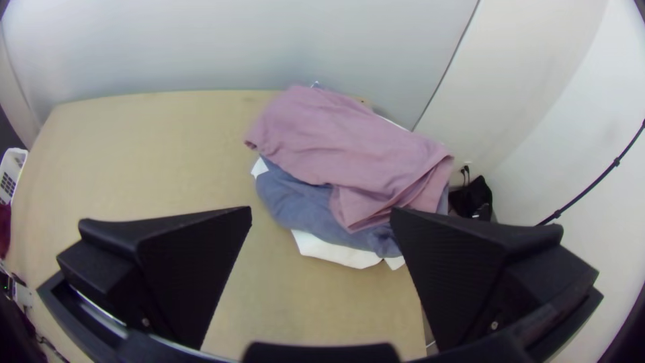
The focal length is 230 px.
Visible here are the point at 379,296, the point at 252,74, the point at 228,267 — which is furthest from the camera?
the point at 252,74

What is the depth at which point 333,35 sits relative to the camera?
1.777 feet

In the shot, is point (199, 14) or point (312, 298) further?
point (199, 14)

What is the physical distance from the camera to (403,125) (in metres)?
0.860

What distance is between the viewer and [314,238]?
31.5 centimetres

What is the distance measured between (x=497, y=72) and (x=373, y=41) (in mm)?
541

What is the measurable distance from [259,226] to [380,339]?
10.92 inches

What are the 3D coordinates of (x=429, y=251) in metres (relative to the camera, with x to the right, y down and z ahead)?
(0.039, 0.036, 0.072)

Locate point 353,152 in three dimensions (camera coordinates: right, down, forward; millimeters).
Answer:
(37, -2, 281)

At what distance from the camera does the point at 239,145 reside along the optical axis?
1.489 feet

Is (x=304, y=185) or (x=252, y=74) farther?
(x=252, y=74)

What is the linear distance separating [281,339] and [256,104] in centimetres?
49.1

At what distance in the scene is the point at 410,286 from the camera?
33.0 centimetres

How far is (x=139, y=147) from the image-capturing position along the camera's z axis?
0.401m

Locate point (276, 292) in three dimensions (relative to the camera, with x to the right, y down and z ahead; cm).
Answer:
(-7.1, 21.0, 30.0)

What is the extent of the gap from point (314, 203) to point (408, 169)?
0.450 feet

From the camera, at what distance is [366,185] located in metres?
0.254

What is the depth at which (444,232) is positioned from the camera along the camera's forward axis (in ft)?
0.212

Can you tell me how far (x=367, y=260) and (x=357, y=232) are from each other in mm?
59

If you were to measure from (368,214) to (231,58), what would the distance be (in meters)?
0.532

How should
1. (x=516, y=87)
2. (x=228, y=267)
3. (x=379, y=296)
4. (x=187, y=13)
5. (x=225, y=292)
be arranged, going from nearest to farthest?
(x=228, y=267) → (x=225, y=292) → (x=379, y=296) → (x=187, y=13) → (x=516, y=87)

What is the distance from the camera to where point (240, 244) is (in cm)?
9.3

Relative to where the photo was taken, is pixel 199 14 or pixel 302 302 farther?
pixel 199 14
